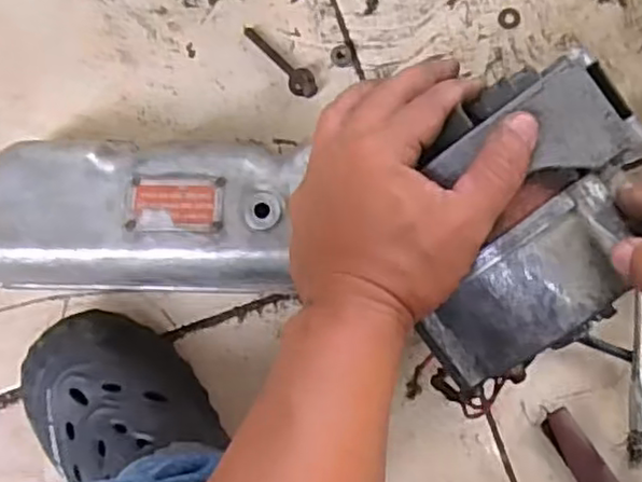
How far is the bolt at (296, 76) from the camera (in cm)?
57.8
